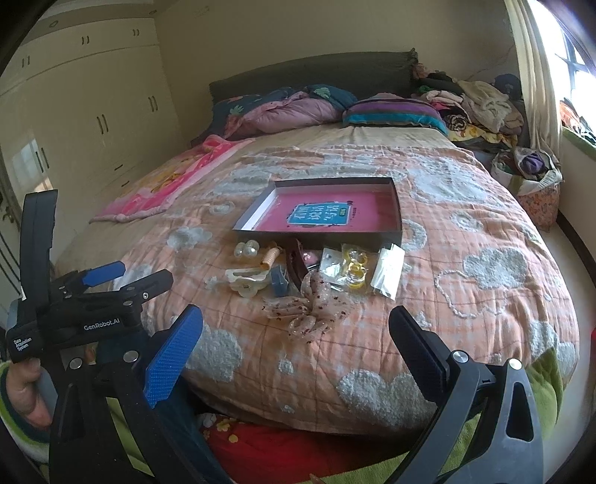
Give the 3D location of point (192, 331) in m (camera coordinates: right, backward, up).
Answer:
(-0.053, -0.101, -0.044)

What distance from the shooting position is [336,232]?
35.1 cm

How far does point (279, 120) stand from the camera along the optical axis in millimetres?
1337

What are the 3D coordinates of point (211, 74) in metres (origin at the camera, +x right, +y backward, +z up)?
(-1.005, -2.000, 1.997)

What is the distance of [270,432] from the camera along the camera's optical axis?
10.29 inches

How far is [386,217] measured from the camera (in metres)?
0.420

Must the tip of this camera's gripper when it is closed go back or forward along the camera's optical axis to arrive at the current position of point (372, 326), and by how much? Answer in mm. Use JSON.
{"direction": "forward", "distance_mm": 133}

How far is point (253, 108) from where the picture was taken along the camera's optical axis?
129.3 cm

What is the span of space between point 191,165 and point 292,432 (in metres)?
1.130

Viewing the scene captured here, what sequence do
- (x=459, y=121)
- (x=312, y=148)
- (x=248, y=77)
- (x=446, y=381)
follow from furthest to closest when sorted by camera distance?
(x=248, y=77) > (x=459, y=121) > (x=312, y=148) > (x=446, y=381)

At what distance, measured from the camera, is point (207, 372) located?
0.927ft

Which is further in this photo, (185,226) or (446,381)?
(185,226)

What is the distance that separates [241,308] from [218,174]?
692mm

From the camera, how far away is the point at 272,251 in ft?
1.213

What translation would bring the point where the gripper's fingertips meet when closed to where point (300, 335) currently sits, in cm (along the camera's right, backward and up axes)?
(0.3, -11.4, -6.7)

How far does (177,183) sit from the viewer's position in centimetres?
85.2

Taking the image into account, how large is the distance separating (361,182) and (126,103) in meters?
2.727

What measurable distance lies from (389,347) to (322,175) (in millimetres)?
523

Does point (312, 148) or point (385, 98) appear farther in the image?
point (385, 98)

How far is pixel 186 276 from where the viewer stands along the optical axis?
0.399 metres

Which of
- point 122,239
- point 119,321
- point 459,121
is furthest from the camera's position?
point 459,121

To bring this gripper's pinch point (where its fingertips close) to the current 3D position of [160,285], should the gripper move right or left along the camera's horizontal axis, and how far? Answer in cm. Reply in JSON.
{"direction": "left", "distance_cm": 11.1}

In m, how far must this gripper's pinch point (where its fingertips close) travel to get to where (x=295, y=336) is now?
0.129

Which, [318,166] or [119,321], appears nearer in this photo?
[119,321]

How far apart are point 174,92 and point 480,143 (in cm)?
336.1

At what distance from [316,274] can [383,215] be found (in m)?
0.211

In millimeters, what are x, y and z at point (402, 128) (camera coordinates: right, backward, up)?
(591, -1063, 648)
